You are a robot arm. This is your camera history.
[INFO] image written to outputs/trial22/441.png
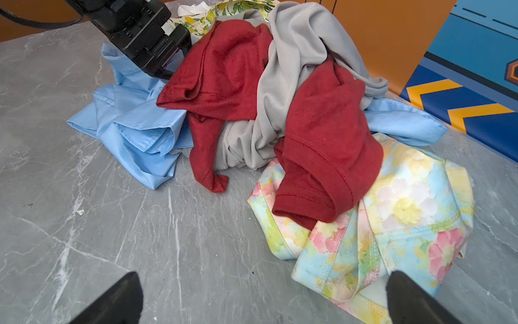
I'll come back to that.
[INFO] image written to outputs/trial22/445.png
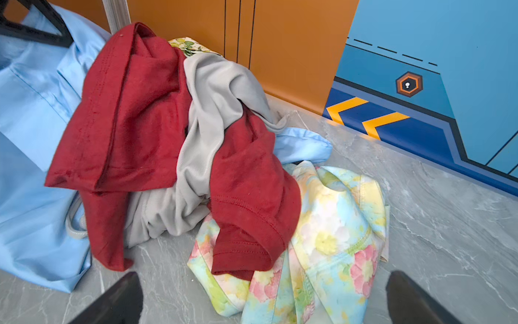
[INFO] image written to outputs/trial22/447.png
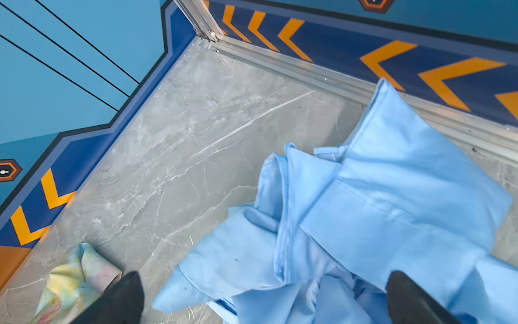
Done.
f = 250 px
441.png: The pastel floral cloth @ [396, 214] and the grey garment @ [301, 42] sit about 177 mm from each other.
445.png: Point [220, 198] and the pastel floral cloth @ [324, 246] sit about 116 mm from each other.
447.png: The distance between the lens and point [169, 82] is 533 mm.
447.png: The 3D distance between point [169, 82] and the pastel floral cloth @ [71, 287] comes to 371 mm.
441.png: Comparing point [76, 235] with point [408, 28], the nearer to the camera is point [76, 235].
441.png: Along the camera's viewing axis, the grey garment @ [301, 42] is 237 mm out.
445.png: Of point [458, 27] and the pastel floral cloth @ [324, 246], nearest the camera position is the pastel floral cloth @ [324, 246].
